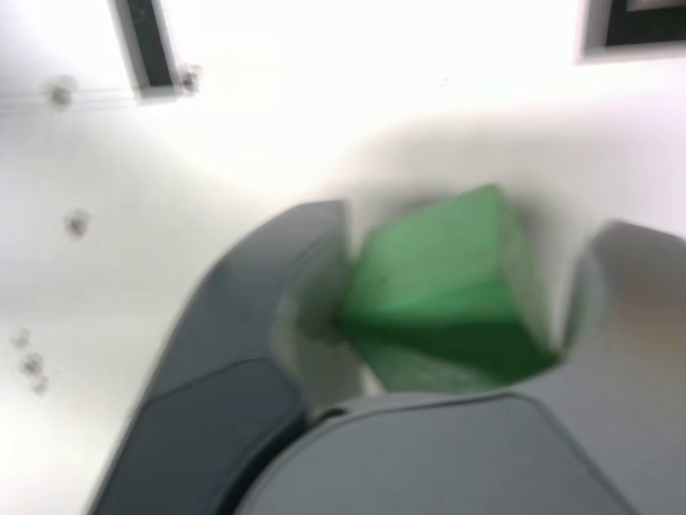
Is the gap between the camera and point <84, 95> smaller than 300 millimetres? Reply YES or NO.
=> YES.
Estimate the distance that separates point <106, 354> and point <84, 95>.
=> approx 153 millimetres
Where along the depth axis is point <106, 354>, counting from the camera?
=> 287 millimetres from the camera.
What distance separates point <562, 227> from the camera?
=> 213 millimetres.
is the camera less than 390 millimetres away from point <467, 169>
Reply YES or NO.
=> YES.
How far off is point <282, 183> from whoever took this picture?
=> Roughly 221 millimetres from the viewpoint.
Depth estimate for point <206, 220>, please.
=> I'd say 236 millimetres.
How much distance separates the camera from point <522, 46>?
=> It's roughly 181 millimetres from the lens.
